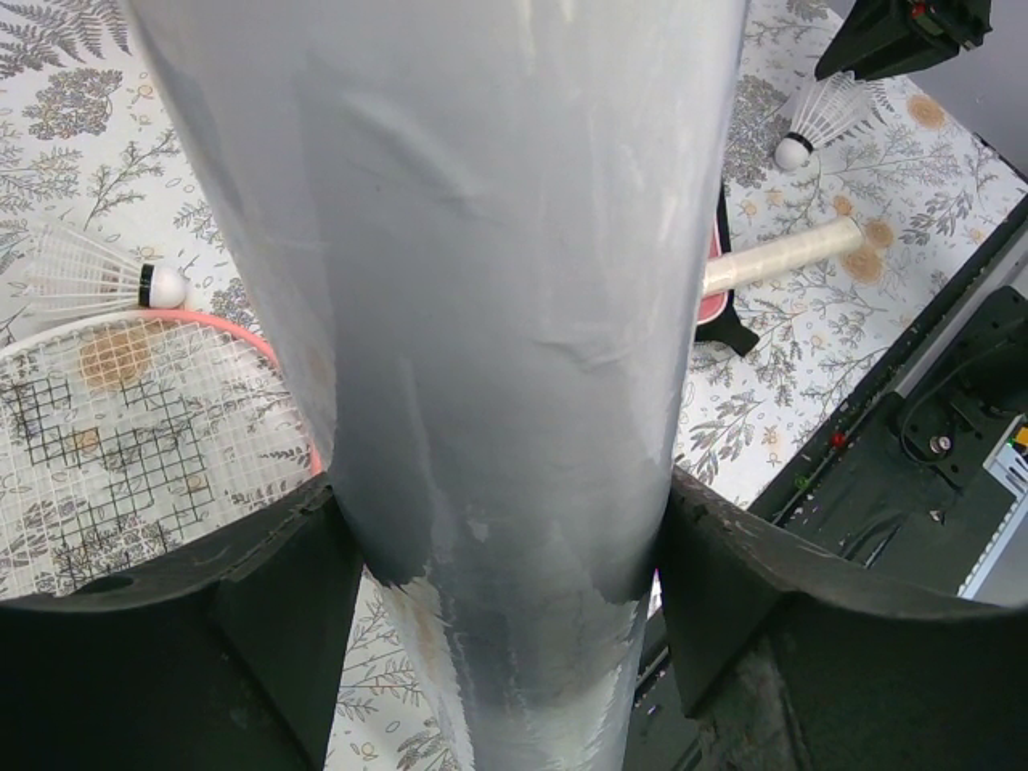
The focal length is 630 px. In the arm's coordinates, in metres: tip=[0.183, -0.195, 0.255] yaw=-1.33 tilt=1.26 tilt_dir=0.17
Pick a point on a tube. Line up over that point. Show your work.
Tube: at (461, 191)
Where the gripper would land: (508, 472)
Gap right in the picture ≈ -0.023 m
Gap up in the picture ≈ 0.000 m
Picture right, in the arm's axes = (cos(yaw), sin(yaw)) = (cos(-1.33), sin(-1.33)) = (0.238, -0.971)
Picture up, in the arm's axes = (-sin(yaw), cos(yaw)) = (0.971, 0.238)
Move = gap right * picture right + gap up * picture up = -0.023 * (0.238, -0.971) + 0.000 * (0.971, 0.238) = (-0.005, 0.022) m
Target = tip + move = (0.183, -0.195) + (-0.005, 0.022) = (0.178, -0.173) m
Distance to move = sqrt((-0.005)^2 + 0.022^2) = 0.023 m
Lined up to begin with (within 0.02 m)? 0.023 >= 0.02, so no
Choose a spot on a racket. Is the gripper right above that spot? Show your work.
Racket: at (151, 429)
Where the gripper would land: (508, 472)
Gap right in the picture ≈ -0.170 m
Gap up in the picture ≈ 0.079 m
Picture right, in the arm's axes = (cos(yaw), sin(yaw)) = (cos(-1.33), sin(-1.33)) = (0.238, -0.971)
Picture up, in the arm's axes = (-sin(yaw), cos(yaw)) = (0.971, 0.238)
Move = gap right * picture right + gap up * picture up = -0.170 * (0.238, -0.971) + 0.079 * (0.971, 0.238) = (0.036, 0.184) m
Target = tip + move = (0.183, -0.195) + (0.036, 0.184) = (0.219, -0.011) m
Distance to move = sqrt(0.036^2 + 0.184^2) = 0.187 m
Lined up (within 0.02 m)? 0.187 >= 0.02, so no
